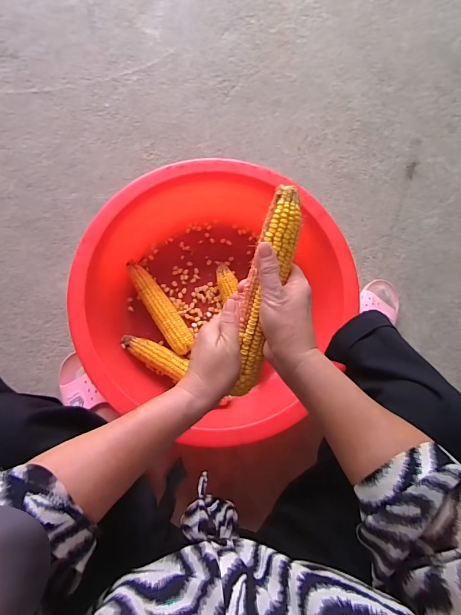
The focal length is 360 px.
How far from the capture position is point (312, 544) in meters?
0.41

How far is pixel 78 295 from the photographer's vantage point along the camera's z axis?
634 millimetres

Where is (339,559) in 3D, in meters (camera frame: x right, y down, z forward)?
(0.115, 0.265, 0.375)

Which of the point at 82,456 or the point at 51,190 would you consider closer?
the point at 82,456

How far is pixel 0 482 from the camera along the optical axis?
284 millimetres

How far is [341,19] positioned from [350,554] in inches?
45.09

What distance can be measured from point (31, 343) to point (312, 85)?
894 mm

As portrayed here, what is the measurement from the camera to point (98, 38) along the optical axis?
879 mm

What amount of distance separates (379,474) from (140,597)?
20.8 cm

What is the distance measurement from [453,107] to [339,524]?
1.00m

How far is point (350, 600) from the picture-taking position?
9.47 inches

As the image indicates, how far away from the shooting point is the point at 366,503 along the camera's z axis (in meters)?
0.31

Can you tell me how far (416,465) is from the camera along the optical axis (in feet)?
0.97

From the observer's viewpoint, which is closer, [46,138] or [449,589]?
[449,589]

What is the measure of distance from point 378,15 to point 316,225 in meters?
0.67

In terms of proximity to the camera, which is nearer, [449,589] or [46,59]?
[449,589]

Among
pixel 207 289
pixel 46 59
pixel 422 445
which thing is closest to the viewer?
pixel 422 445

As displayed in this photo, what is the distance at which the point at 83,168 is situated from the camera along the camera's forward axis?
2.703 ft

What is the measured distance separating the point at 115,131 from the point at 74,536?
32.72 inches

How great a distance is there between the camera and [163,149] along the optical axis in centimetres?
84.2

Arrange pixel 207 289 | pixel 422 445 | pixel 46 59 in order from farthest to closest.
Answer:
1. pixel 46 59
2. pixel 207 289
3. pixel 422 445

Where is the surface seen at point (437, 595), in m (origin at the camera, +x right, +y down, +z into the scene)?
(0.149, 0.206, 0.256)

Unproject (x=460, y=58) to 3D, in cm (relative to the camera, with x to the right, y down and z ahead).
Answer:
(59.1, -63.8, 91.6)
